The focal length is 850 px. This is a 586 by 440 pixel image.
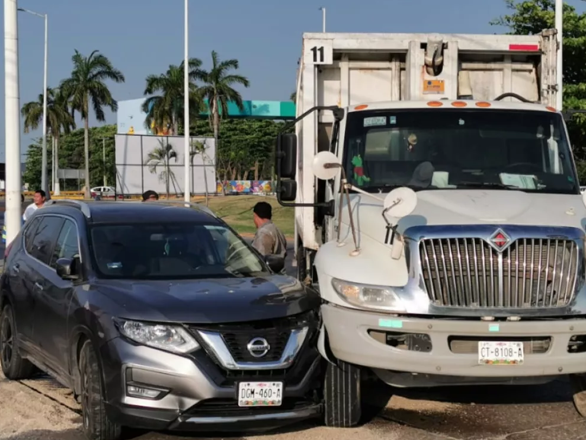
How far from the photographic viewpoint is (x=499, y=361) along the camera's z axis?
5629 millimetres

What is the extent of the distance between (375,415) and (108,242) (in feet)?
8.28

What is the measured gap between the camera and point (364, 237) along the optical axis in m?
6.51

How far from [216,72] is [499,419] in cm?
6283

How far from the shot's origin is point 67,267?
6.37 m

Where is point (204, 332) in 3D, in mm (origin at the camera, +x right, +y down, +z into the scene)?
(-582, 739, 5591)

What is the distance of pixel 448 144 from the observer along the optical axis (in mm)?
7396

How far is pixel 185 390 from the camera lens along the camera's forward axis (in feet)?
18.0

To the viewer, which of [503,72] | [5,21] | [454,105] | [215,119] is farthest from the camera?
[215,119]

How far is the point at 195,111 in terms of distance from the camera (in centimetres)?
6841

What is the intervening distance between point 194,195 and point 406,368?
189 ft

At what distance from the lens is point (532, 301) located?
5724 mm

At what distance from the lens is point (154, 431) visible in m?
6.26

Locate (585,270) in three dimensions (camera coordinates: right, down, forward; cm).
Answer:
(200, 34, 585)

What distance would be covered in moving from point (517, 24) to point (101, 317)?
24.6 m

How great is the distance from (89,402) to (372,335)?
2001 mm

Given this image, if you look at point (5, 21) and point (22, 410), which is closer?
point (22, 410)

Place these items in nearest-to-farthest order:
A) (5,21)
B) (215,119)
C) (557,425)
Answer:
(557,425) → (5,21) → (215,119)

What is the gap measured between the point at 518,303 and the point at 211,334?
2.06 m

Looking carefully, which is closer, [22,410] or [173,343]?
[173,343]

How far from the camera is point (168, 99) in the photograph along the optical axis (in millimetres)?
67849

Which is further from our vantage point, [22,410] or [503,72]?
[503,72]

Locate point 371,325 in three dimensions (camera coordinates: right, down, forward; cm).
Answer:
(52, 70, 565)
